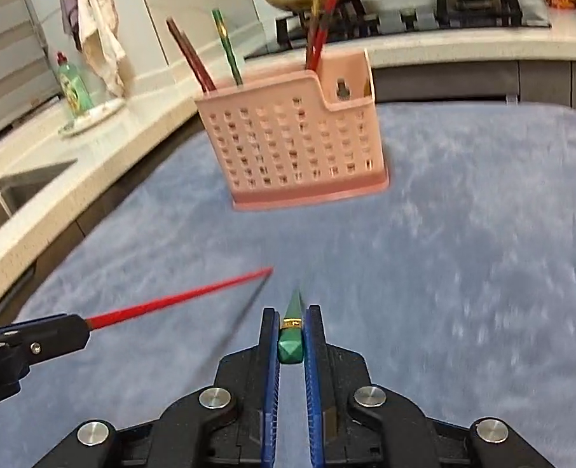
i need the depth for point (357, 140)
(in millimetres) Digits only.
397

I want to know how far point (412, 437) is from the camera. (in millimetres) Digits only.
64

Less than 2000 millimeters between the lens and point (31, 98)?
Yes

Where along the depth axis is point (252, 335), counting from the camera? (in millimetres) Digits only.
315

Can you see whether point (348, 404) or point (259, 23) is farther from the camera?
point (259, 23)

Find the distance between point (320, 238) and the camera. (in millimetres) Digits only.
391

